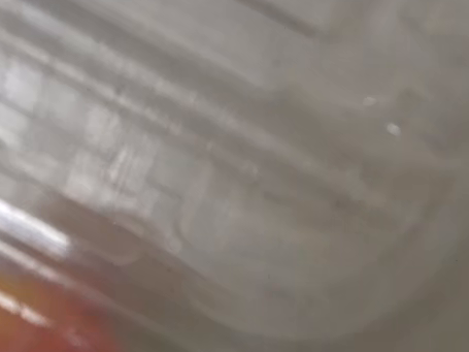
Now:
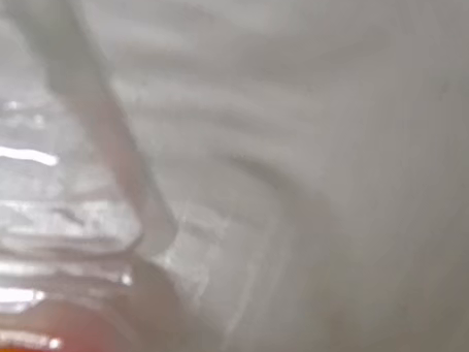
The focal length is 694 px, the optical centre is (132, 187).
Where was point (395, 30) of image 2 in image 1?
out of view
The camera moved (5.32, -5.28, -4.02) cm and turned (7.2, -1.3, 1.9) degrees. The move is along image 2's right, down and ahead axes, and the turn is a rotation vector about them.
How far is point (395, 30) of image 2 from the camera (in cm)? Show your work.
Match in image 1: out of view, so can't triangulate
Depth ~ 9.2 cm
